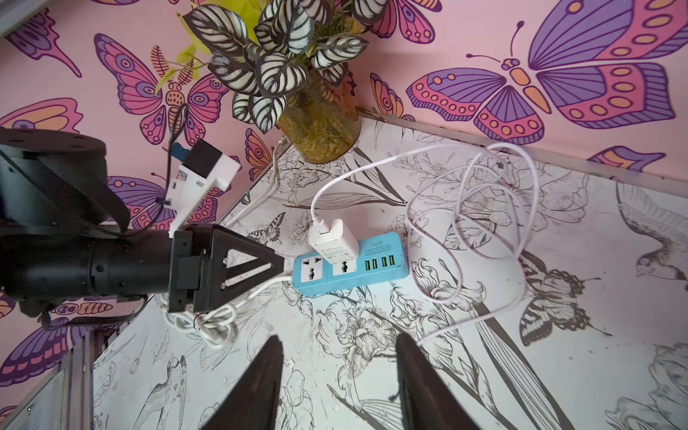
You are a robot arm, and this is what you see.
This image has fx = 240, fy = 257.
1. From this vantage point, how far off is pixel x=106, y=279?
19 centimetres.
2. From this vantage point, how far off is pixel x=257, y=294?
39 centimetres.
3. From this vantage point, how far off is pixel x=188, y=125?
50 centimetres.
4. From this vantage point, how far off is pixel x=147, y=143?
46 centimetres.
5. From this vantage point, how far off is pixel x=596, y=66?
25 centimetres.
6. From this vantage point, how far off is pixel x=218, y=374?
35 centimetres.
